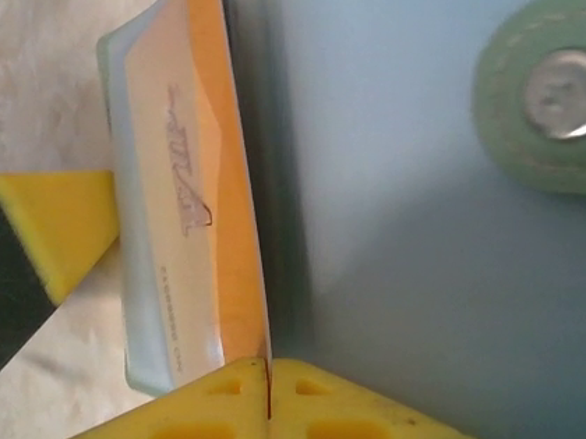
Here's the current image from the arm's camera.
Q1. How far away from the viewer does the point at (102, 152) sit? Roughly is fine. Write numbers in words.
A1. Seven inches

Q2. How far away from the viewer does the point at (339, 436) sit? Roughly is fine. Write numbers in words.
A2. Three inches

Q3. How far away from the viewer does the point at (141, 388) sit? Roughly is fine. Write numbers in words.
A3. Six inches

Q4. How far away from the viewer does the point at (447, 413) sit? Roughly is fine. Write numbers in words.
A4. Three inches

Q5. How far away from the viewer does the point at (261, 280) sit? Roughly is fine. Write numbers in words.
A5. Four inches

Q6. How far away from the viewer does the point at (445, 297) sit? Roughly is fine. Write numbers in words.
A6. Three inches

Q7. Is the separation between the point at (572, 172) and the camera under 5 inches?
A7. Yes

Q8. What distance separates the point at (102, 152) from the point at (339, 436)? Roughly is fine. Write numbers in words.
A8. Five inches

